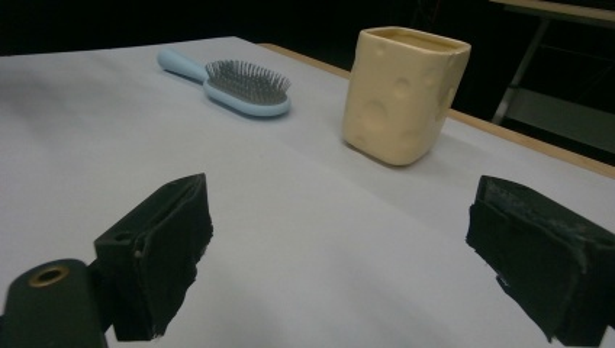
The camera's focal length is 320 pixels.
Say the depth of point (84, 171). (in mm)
251
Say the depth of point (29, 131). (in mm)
291
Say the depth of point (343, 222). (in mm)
235
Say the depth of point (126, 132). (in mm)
307
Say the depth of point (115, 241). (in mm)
60
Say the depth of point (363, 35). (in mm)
268
